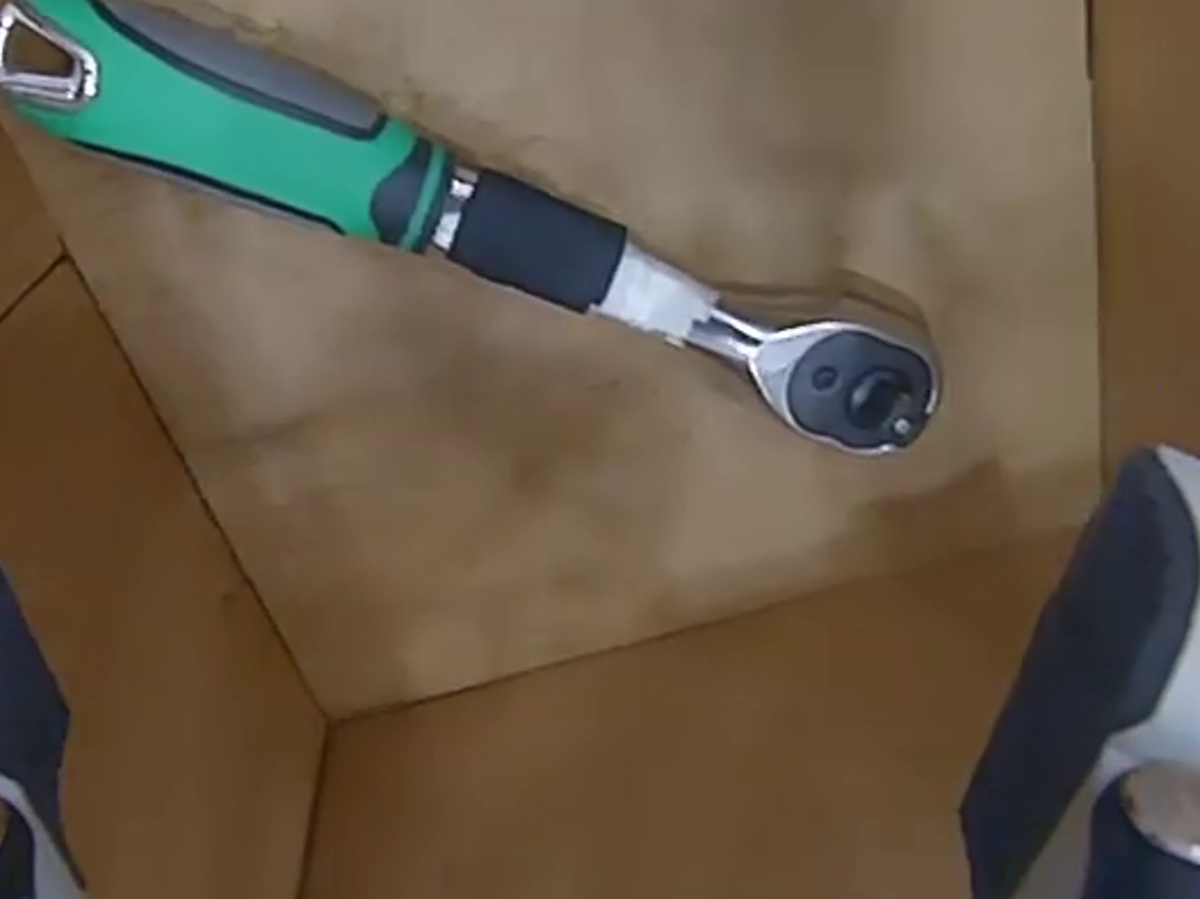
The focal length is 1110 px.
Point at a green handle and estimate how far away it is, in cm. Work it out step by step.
Position in the image: (236, 126)
Endpoints: (194, 183), (243, 41)
Apparent size = √((243 − 194)² + (183 − 41)²) = 150 px
Physical size ≈ 2.8 cm
Distance from the camera = focal length × physical size ÷ apparent size = 1110 × 2.8 ÷ 150 = 20.7 cm
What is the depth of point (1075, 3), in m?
0.222
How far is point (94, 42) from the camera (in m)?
0.196
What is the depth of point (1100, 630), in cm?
8.9
